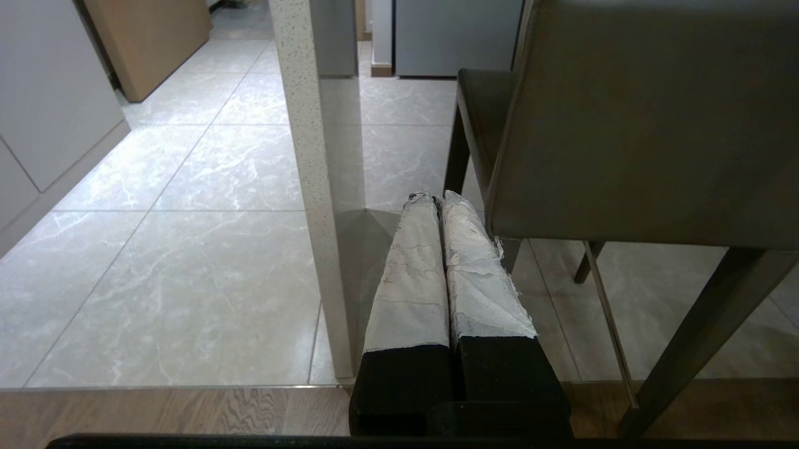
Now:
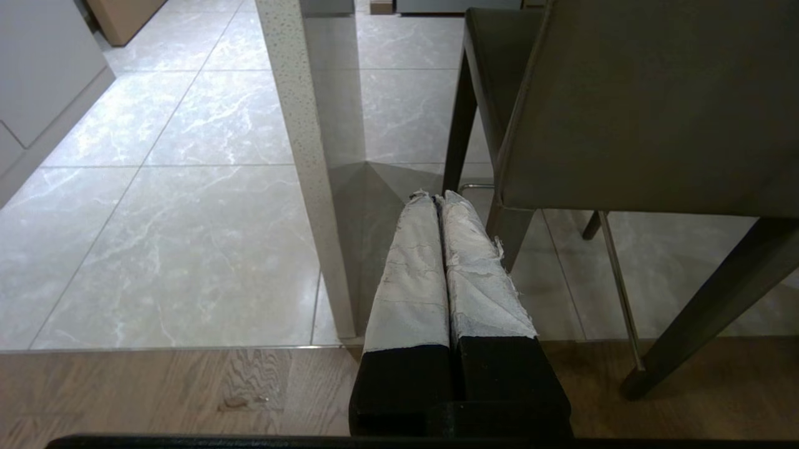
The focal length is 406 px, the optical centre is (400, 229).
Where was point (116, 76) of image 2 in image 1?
[131, 128]
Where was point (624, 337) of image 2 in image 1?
[618, 378]
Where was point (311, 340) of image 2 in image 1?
[308, 380]
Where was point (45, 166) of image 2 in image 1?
[57, 209]
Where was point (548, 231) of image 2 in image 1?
[540, 275]
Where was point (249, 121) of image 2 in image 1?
[255, 170]
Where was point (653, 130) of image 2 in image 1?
[619, 166]
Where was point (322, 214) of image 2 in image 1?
[325, 249]
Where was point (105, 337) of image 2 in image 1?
[102, 375]
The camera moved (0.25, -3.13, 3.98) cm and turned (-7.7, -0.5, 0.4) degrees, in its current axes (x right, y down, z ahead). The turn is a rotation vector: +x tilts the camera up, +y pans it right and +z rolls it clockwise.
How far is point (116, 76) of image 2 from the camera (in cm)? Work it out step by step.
Same point in image 1: (131, 128)
Lens distortion: small
With the camera's turn undone = (131, 128) rotated by (7.7, 0.5, -0.4) degrees = (124, 70)
Parallax in x = 124 − 116 = 8 px, too small to triangulate
Estimated depth ≈ 160.2 cm
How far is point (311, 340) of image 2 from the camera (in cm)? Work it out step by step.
Same point in image 1: (308, 380)
Lens distortion: small
With the camera's turn undone = (308, 380) rotated by (7.7, 0.5, -0.4) degrees = (316, 321)
Parallax in y = 321 − 340 = -19 px
Pixels from centre = 321 − 229 = 92 px
Depth = (focal length × move down − pixels from centre × move ahead) / parallax = (406 × (-3.13) − 92 × 3.98) / (-19) = (-1270.78 − 366.16) / (-19) = -1636.94 / (-19) = 86.2 cm
